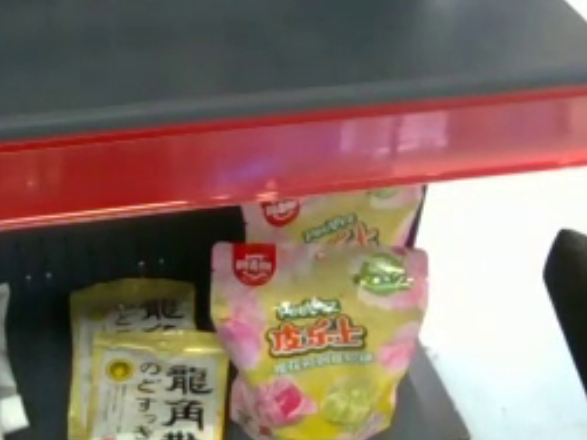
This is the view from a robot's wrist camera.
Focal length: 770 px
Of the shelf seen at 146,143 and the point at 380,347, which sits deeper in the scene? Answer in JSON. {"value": "point at 380,347"}
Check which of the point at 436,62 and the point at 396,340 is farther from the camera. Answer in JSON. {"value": "point at 396,340"}
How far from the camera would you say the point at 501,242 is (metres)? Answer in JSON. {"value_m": 1.771}
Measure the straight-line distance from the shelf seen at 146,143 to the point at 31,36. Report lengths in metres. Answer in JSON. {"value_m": 0.113}
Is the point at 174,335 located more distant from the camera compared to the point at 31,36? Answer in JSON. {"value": true}
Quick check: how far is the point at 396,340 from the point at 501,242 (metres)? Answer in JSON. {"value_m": 1.195}
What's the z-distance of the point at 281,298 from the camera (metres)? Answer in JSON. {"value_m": 0.619}
